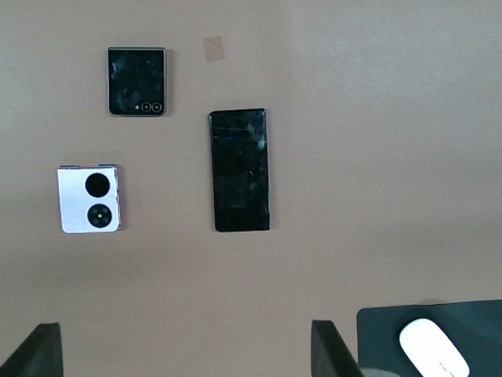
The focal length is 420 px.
Does the direction the gripper faces take it within 4cm of the phone seen at (239, 131)? Return a boolean.
False

How far must the jaws travel forward to reach the level of the phone seen at (239, 131)? Answer in a sentence.
For the fingertips to be even with the phone seen at (239, 131), the arm must advance 38.5cm.

